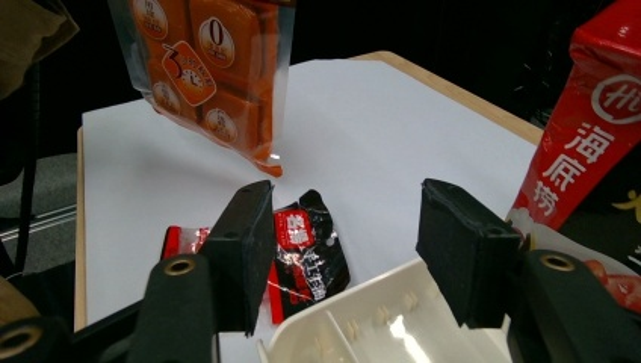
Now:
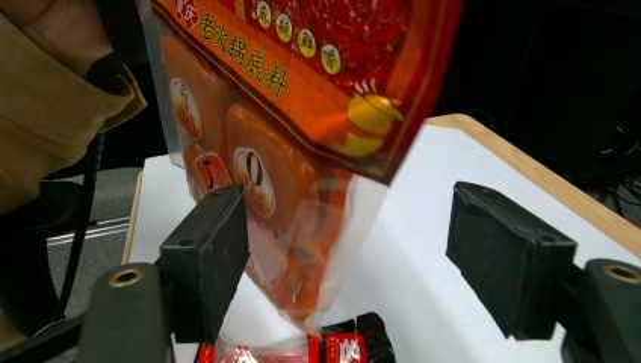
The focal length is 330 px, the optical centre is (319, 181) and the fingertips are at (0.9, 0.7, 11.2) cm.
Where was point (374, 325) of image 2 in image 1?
[313, 200]
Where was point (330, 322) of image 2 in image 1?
[280, 205]
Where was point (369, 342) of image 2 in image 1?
[311, 213]
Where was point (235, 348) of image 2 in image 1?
[196, 232]
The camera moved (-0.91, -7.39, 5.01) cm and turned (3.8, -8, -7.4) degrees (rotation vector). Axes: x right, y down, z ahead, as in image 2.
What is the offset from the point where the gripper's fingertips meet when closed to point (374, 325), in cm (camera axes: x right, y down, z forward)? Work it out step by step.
Match in image 1: (313, 200)
Lens distortion: small
Corrected for the turn = (313, 200) rotated by (-3.8, 8, 7.4) degrees = (355, 224)
Parallax in y = 224 - 325 = -101 px
Pixels from centre = 224 - 181 = 43 px
Depth = (focal length * move down - pixels from centre * move ahead) / parallax = (330 * (-7.39) - 43 * 5.01) / (-101) = (-2438.7 - 215.43) / (-101) = -2654.13 / (-101) = 26.3 cm
Right of the camera = (x - centre x) * depth / focal length = (374 - 319) * 26.3 / 330 = 4.4 cm
Down from the camera = (y - centre y) * depth / focal length = (325 - 181) * 26.3 / 330 = 11.5 cm
From the fingertips = (right, down, depth) - fingertips = (4.4, 11.5, 26.3) - (0.9, 0.7, 11.2) = (3.5, 10.8, 15.1) cm
Would the fingertips close on that exact spot? no
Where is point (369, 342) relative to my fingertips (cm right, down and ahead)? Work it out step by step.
Match in image 1: (311, 213)
Lens distortion: small
Corrected for the turn = (311, 213) rotated by (-3.8, 8, 7.4) degrees = (352, 237)
Parallax in y = 237 - 342 = -105 px
Pixels from centre = 237 - 181 = 56 px
Depth = (focal length * move down - pixels from centre * move ahead) / parallax = (330 * (-7.39) - 56 * 5.01) / (-105) = (-2438.7 - 280.56) / (-105) = -2719.26 / (-105) = 25.9 cm
Right of the camera: about 3.9 cm
Down from the camera: about 12.8 cm
From the fingertips = (right, down, depth) - fingertips = (3.9, 12.8, 25.9) - (0.9, 0.7, 11.2) = (3.0, 12.1, 14.7) cm
Would the fingertips close on that exact spot? no
